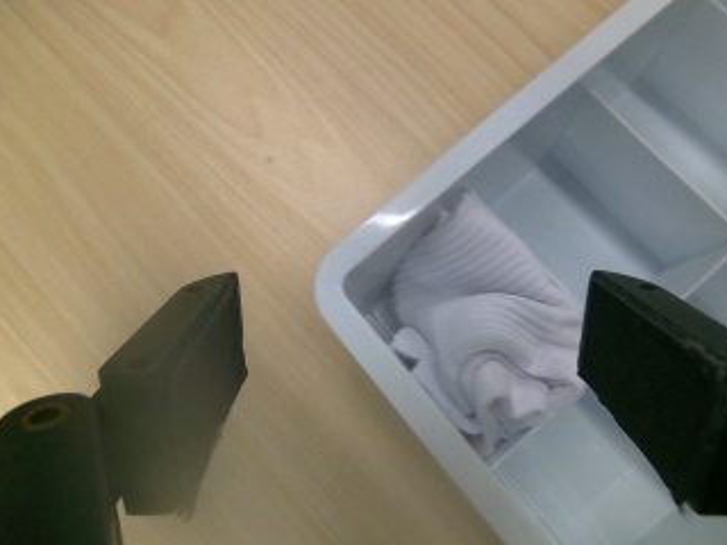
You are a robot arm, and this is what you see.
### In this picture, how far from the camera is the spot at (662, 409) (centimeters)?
7.7 cm or so.

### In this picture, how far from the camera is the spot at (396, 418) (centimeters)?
21.9 cm or so.

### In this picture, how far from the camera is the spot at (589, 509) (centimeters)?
20.4 cm or so.

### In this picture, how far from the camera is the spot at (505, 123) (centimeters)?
15.2 cm or so.

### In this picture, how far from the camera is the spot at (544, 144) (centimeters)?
20.0 cm or so.

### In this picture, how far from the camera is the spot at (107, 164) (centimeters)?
25.2 cm or so.

